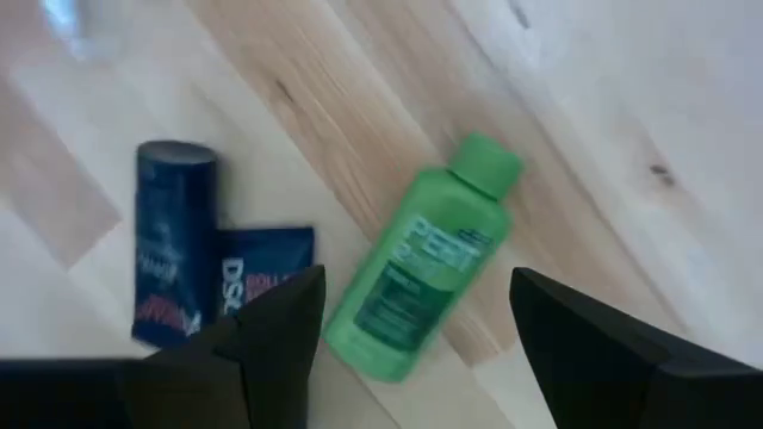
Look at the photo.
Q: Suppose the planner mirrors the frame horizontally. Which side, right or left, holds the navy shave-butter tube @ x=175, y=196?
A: Right
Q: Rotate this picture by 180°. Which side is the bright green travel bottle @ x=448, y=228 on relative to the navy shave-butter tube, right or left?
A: Left
